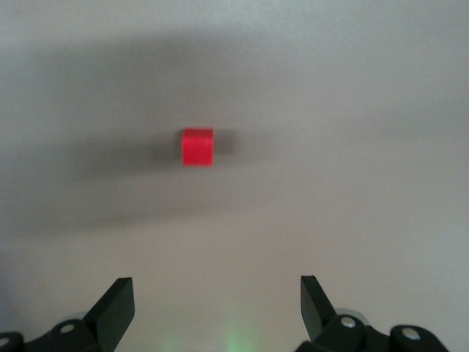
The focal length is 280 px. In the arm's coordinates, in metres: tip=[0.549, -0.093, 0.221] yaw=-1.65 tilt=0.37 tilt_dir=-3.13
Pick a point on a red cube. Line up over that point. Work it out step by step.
Red cube: at (198, 139)
Going straight down, the gripper lands at: (219, 143)
Offset right in the picture: about -0.023 m
Offset up in the picture: about 0.015 m
Picture right, in the arm's axes = (cos(yaw), sin(yaw)) = (cos(-1.65), sin(-1.65)) = (-0.079, -0.997)
Picture up, in the arm's axes = (-sin(yaw), cos(yaw)) = (0.997, -0.079)
Move = offset right * picture right + offset up * picture up = -0.023 * (-0.079, -0.997) + 0.015 * (0.997, -0.079) = (0.017, 0.022) m
Target = tip + move = (0.549, -0.093) + (0.017, 0.022) = (0.566, -0.071) m
Length of the move = sqrt(0.017^2 + 0.022^2) = 0.028 m
Lined up before moving (within 0.02 m)? 0.028 >= 0.02, so no
